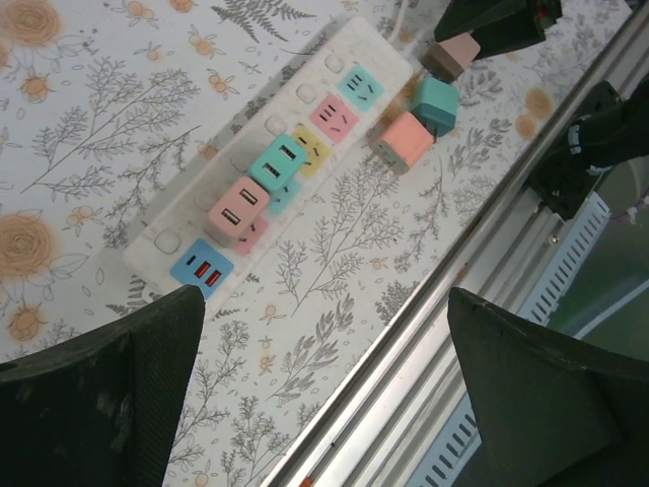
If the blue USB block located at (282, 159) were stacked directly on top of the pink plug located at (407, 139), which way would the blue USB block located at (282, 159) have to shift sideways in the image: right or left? right
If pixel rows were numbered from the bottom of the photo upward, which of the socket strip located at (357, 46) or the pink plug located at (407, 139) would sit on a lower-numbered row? the pink plug
